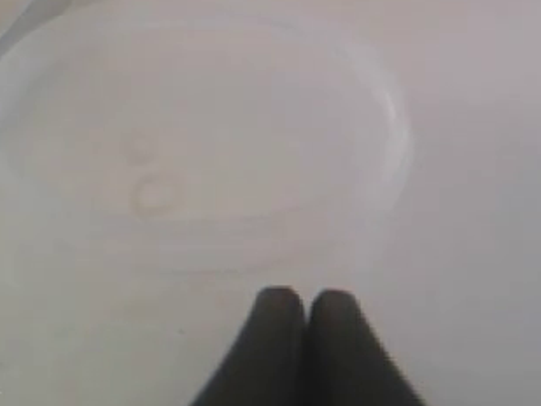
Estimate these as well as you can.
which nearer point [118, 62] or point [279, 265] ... Point [279, 265].
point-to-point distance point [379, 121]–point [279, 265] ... 124 millimeters.
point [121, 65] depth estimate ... 491 millimeters.
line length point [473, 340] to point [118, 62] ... 263 millimeters.
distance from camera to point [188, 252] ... 374 millimeters.
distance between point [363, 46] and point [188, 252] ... 209 millimeters.
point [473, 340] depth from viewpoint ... 340 millimeters.
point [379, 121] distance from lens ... 460 millimeters.
